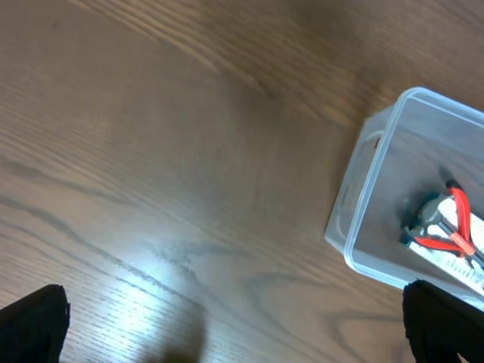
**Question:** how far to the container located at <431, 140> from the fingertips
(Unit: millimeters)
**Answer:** Straight-line range from the fingertips to the container located at <431, 140>: 401 millimeters.

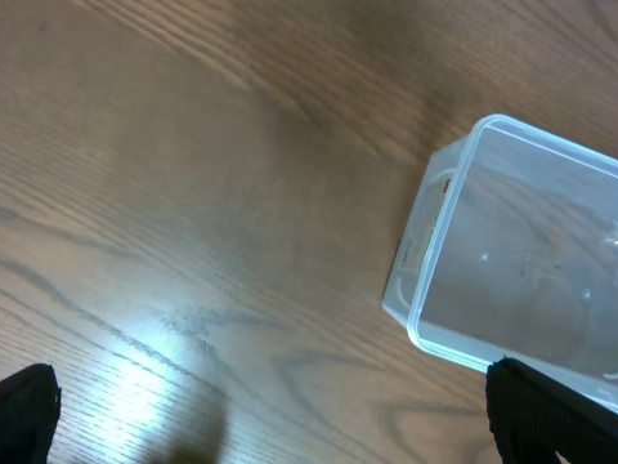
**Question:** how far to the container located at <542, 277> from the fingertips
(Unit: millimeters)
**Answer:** Straight-line range from the fingertips to the container located at <542, 277>: 416 millimeters.

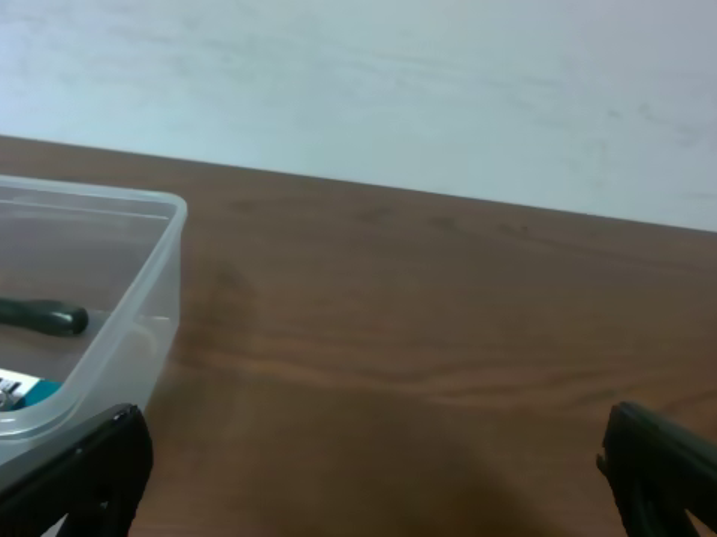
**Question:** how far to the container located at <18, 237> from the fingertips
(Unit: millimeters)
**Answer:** Straight-line range from the fingertips to the container located at <18, 237>: 331 millimeters.

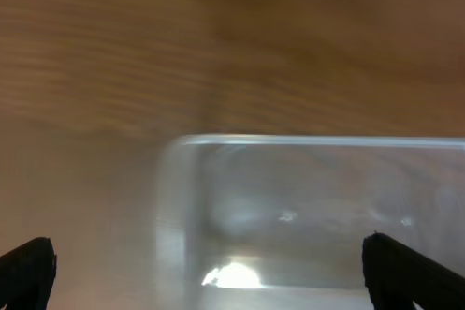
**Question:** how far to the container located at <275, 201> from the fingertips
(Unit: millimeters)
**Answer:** Straight-line range from the fingertips to the container located at <275, 201>: 233 millimeters.

